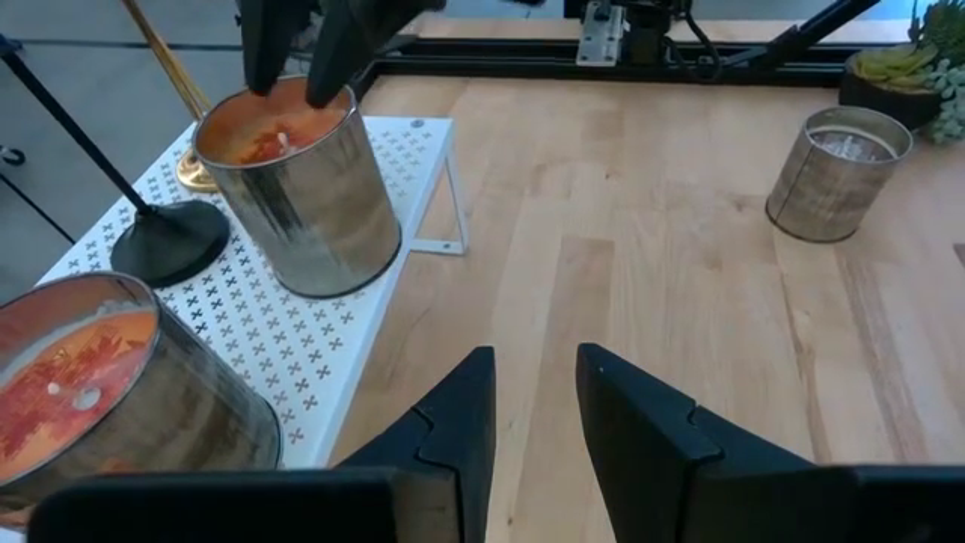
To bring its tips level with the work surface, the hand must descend 24.5cm.
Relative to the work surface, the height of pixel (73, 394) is 20.7cm.
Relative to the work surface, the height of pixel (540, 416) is 0.0cm.
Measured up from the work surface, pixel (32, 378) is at 20.7cm.
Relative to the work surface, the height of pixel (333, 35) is 26.4cm.
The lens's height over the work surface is 34.2cm.
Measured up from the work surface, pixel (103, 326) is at 20.8cm.
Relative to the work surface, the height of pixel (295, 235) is 19.0cm.
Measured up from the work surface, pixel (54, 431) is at 20.9cm.
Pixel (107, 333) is 20.8cm above the work surface.
